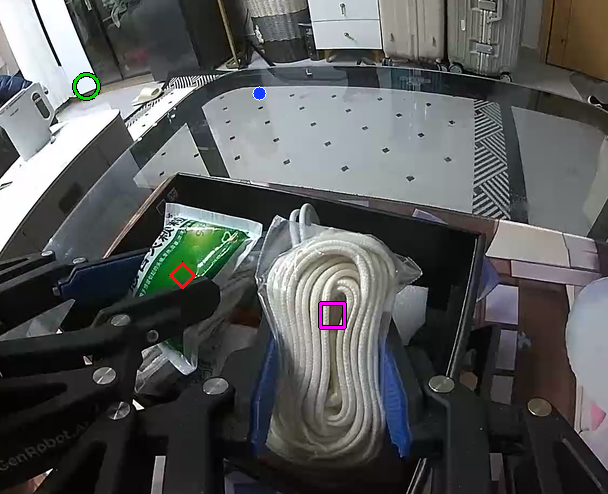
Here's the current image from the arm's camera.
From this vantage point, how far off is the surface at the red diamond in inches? 5.6 in
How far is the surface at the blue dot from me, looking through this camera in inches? 19.4 in
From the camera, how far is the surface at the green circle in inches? 88.0 in
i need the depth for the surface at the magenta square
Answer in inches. 4.0 in
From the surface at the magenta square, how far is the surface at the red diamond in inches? 3.0 in
